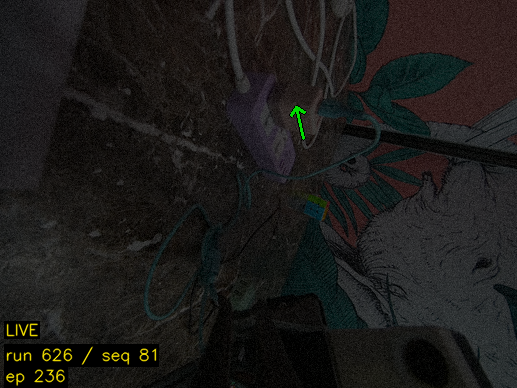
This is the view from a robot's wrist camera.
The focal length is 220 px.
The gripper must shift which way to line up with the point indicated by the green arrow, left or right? right
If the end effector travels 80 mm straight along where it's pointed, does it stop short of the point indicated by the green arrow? yes
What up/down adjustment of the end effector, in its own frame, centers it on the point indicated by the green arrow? up 60 mm
